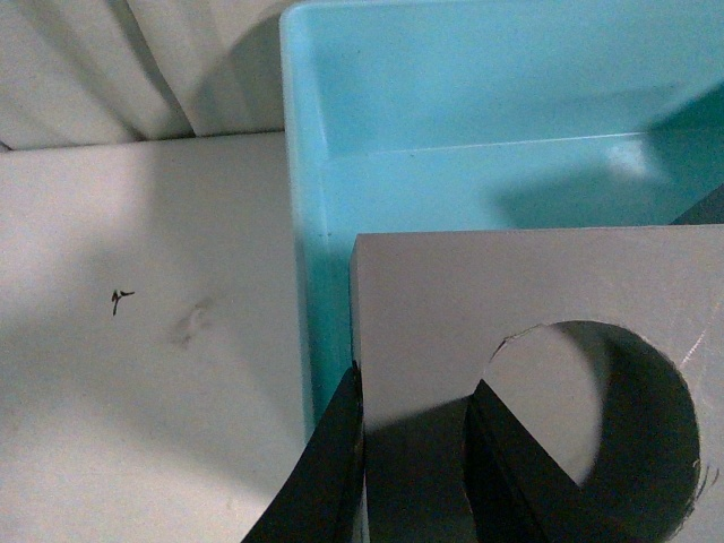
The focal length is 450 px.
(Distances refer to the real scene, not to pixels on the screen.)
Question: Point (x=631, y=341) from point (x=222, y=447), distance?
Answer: approx. 192 mm

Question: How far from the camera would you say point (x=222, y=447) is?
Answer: approx. 222 mm

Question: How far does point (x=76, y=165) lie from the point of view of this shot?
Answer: approx. 293 mm

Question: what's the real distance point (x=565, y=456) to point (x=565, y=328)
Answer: approx. 30 mm

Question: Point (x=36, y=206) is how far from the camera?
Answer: approx. 280 mm

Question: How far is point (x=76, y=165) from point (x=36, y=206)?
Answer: approx. 36 mm

